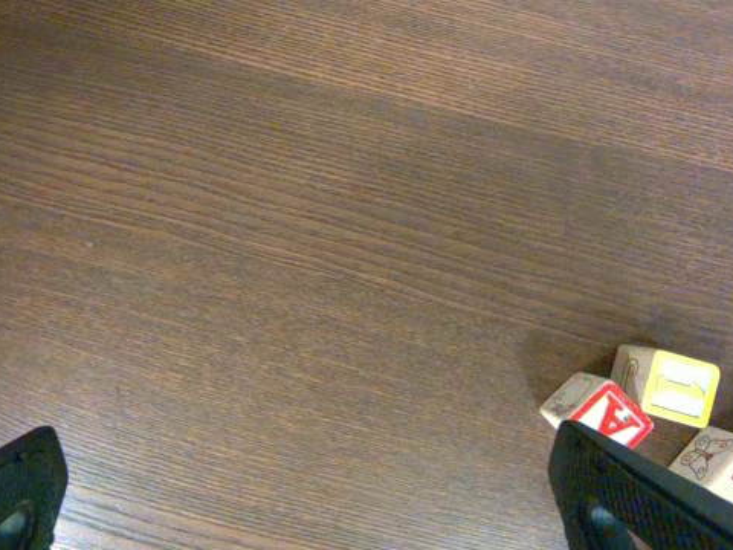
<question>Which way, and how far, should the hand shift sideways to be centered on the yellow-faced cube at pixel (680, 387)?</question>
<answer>0.171 meters to the right</answer>
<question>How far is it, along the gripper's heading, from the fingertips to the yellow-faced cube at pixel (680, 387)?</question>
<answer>Approximately 0.111 meters</answer>
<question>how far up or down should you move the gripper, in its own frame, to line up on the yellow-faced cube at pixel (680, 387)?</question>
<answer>0.074 meters down</answer>
